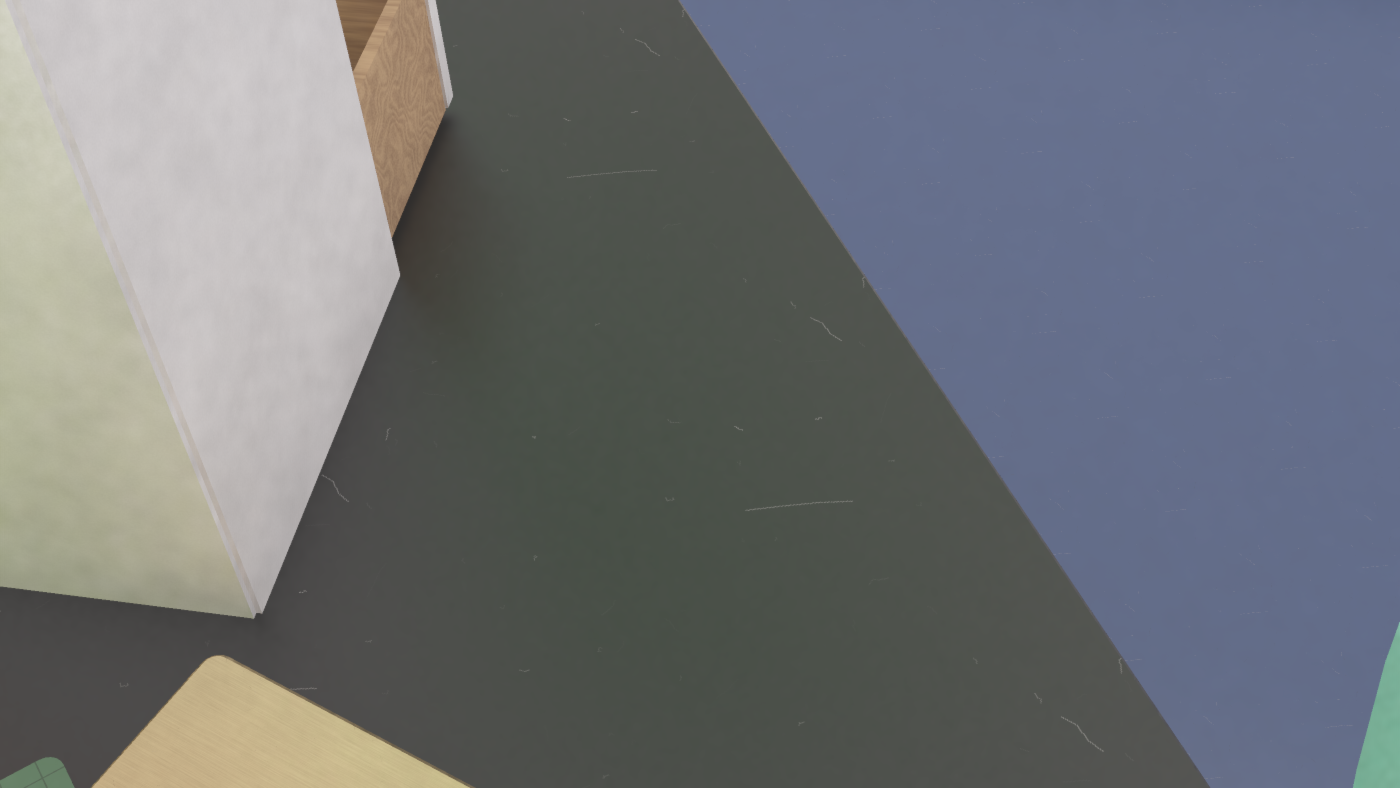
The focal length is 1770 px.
Distance from point (106, 342) to point (882, 269), in m? A rough figure will do. Tell me briefly.
Straight line: 1.7m.
distance from camera to point (1039, 313), in m? A rough figure will do. Answer in a sentence.
I'd say 2.3m.
Please estimate how far point (1039, 313) lies from point (1201, 714). (in m) A rough figure will do. Answer in a sentence.
They're about 0.6m apart.
